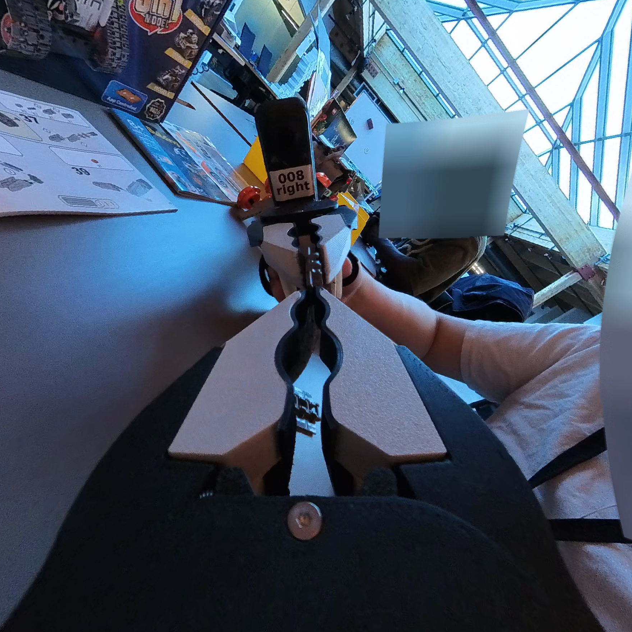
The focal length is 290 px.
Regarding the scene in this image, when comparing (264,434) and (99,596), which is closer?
(99,596)

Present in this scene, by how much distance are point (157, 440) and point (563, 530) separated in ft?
1.083

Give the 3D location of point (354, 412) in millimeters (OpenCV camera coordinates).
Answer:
(10, 25, 74)

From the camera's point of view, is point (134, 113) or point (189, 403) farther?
point (134, 113)

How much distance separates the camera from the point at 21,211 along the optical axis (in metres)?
0.163

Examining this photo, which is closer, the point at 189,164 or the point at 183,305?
the point at 183,305

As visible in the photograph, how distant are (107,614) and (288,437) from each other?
0.043 metres

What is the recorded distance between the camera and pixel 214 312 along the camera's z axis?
0.240m

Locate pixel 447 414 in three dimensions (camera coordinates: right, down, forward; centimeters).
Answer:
(3.3, 2.5, 7.3)

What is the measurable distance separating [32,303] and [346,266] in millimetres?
187

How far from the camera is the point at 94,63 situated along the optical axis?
0.283 m

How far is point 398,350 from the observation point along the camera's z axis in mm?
94

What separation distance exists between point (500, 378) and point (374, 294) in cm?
21.2

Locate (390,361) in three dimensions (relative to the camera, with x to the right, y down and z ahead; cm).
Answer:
(2.3, 1.4, 8.9)

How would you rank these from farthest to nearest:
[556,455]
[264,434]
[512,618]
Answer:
[556,455] > [264,434] > [512,618]

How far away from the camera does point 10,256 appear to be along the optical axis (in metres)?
0.150

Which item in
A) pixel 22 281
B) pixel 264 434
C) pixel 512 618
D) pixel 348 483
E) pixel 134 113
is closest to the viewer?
pixel 512 618

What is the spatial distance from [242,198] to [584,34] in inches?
314.55

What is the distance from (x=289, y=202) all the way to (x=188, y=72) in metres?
0.254

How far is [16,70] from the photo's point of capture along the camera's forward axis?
244mm

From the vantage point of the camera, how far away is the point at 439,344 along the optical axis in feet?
1.458

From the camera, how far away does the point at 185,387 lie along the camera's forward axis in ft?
0.264

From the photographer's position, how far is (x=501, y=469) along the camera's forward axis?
61 millimetres
